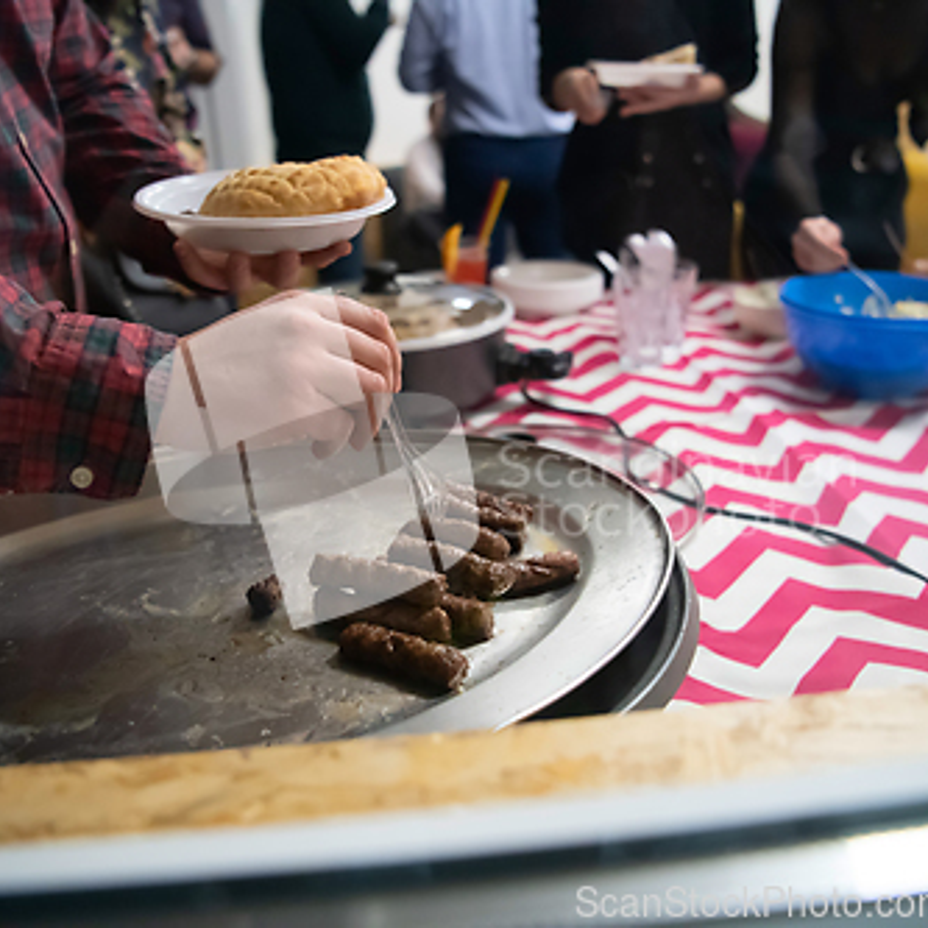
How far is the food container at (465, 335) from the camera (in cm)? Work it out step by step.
Edges: (358, 294), (571, 369)
Actual span: about 26.9 cm
Span in the image = sqrt((571 - 358)^2 + (369 - 294)^2) = 226 px
Focal length: about 810 px
Depth = focal length * actual span / span in the image = 810 * 26.9 / 226 = 96.4 cm
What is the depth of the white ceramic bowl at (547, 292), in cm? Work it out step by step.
Edges: (491, 283), (604, 283)
Actual span: about 20.1 cm
Span in the image = 604 - 491 = 113 px
Depth = focal length * actual span / span in the image = 810 * 20.1 / 113 = 144.1 cm
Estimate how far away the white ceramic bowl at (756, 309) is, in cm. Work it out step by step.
Edges: (768, 280), (768, 338)
Actual span: about 10.1 cm
Span in the image = 338 - 280 = 58 px
Depth = focal length * actual span / span in the image = 810 * 10.1 / 58 = 141.1 cm
